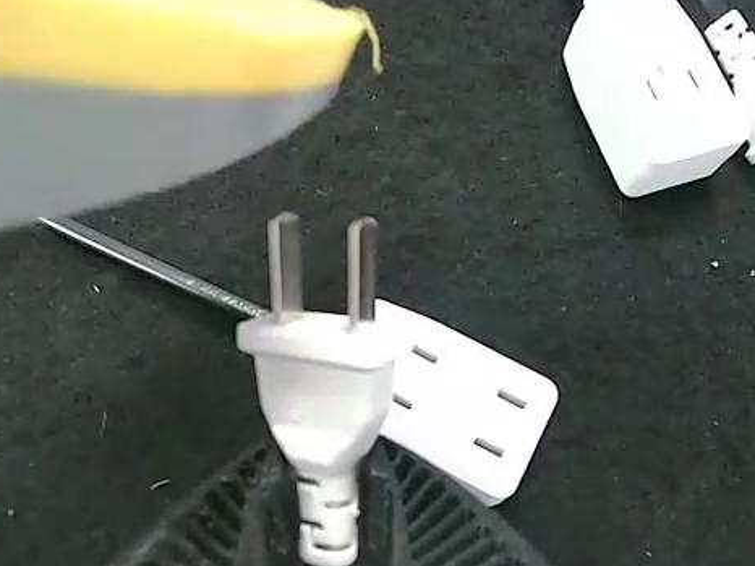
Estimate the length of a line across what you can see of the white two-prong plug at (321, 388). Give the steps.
Actual size ≈ 2.2 cm
Edge pixels: (260, 401), (392, 374)
Apparent size = √((392 − 260)² + (401 − 374)²) = 135 px
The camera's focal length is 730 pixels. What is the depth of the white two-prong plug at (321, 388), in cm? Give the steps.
Depth = focal length × actual size / apparent size = 730 × 2.2 / 135 = 11.9 cm
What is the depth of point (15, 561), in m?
0.161
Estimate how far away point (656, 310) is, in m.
0.184
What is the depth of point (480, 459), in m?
0.149
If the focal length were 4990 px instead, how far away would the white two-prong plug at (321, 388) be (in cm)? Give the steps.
Depth = focal length × actual size / apparent size = 4990 × 2.2 / 135 = 81.3 cm
